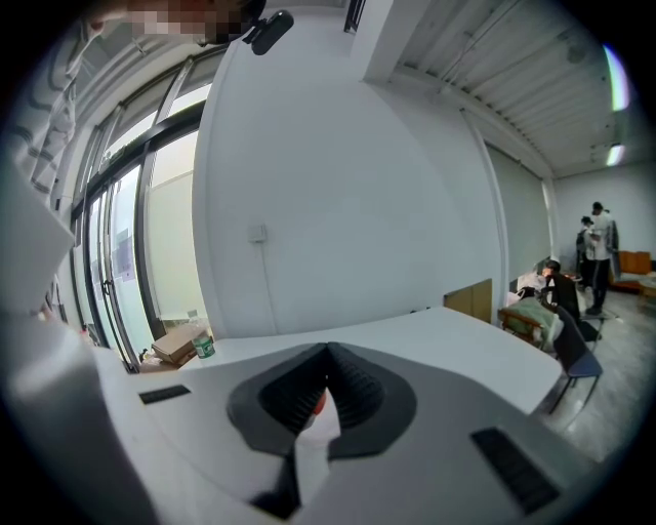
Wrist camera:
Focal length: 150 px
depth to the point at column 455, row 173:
86.3 cm.
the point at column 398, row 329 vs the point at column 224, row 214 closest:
The point at column 398, row 329.
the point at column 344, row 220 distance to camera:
76.5 cm.
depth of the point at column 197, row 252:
65.4 cm.
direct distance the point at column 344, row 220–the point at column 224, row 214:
61.7 cm.
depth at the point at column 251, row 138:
66.8 cm.
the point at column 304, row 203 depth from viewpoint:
73.4 cm.
